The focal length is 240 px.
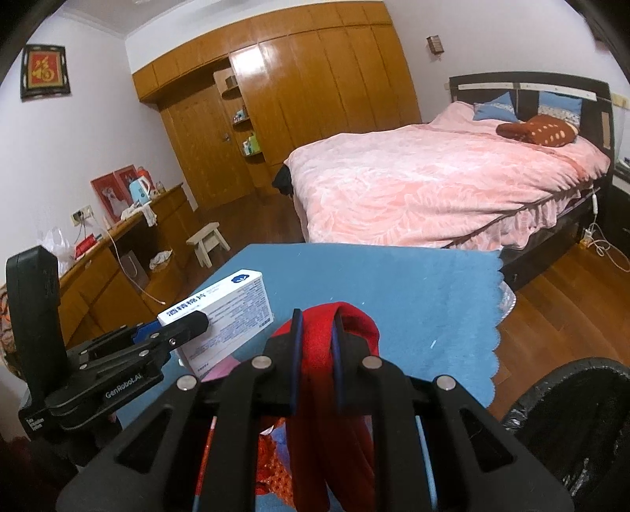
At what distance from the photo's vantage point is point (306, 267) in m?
0.474

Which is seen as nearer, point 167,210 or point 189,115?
point 167,210

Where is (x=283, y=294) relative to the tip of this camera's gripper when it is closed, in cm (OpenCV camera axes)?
(-5.9, 2.7, 29.4)

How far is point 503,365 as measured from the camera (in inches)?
22.10

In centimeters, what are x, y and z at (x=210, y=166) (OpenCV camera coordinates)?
(-161.0, -139.2, 323.6)

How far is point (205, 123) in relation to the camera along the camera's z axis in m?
2.908

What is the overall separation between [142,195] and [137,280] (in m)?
0.712

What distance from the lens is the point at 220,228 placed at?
262.7 cm

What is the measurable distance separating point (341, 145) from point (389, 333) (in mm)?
1464

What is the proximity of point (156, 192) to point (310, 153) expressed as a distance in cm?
133.4

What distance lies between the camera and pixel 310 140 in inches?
111.27

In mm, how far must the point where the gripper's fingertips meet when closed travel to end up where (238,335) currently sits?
113

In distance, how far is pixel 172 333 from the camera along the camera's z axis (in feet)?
0.458

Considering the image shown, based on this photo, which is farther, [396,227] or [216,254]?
[216,254]

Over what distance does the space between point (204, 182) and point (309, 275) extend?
356.9cm

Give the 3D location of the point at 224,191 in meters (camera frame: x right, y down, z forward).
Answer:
(-1.424, -1.043, 3.464)

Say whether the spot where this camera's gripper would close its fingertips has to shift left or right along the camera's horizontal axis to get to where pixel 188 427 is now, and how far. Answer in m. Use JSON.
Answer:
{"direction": "left", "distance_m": 0.038}

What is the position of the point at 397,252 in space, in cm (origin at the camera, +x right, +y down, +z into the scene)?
(14.9, -1.1, 42.8)

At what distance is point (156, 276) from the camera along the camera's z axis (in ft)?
4.402

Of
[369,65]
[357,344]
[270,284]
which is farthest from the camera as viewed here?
[369,65]

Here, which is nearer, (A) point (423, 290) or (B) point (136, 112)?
(A) point (423, 290)

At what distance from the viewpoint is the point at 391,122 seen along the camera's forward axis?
9.340ft

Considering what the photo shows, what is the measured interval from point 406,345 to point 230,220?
2.766 metres

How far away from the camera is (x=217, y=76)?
92.43 inches

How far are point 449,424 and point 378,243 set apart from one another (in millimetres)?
528

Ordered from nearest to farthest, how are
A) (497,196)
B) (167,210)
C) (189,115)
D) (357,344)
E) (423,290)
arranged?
(357,344), (423,290), (497,196), (167,210), (189,115)

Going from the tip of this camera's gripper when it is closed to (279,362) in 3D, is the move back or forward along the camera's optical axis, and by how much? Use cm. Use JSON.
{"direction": "back", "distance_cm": 4.6}
